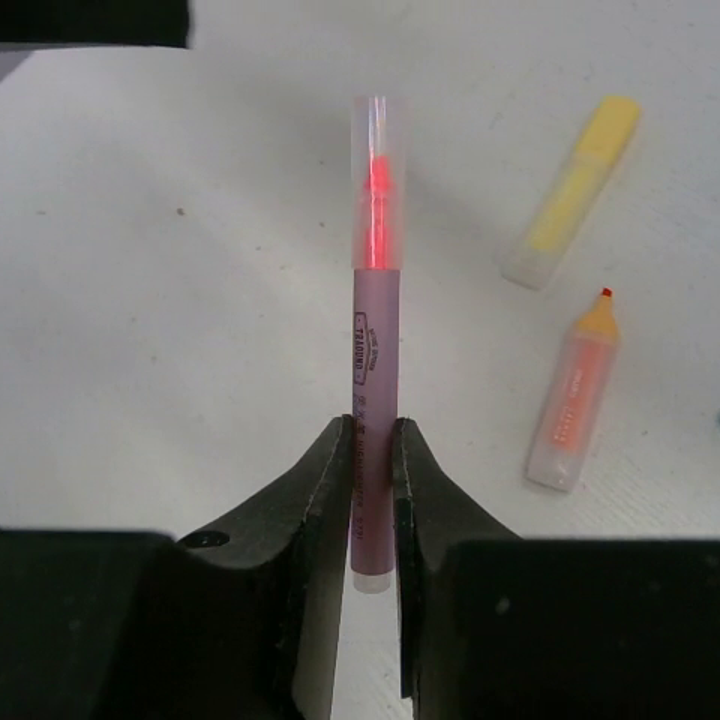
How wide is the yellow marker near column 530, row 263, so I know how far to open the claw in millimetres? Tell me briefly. 22 mm
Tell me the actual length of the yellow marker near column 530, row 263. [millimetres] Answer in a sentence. My estimate is 119 mm.
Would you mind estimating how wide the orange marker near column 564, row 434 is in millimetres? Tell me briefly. Around 23 mm across.
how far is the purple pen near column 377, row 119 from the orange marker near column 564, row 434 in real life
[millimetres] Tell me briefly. About 181 mm apart.
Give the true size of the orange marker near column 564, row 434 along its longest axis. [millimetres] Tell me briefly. 103 mm, roughly.
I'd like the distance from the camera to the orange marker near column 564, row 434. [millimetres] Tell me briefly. Approximately 273 mm.
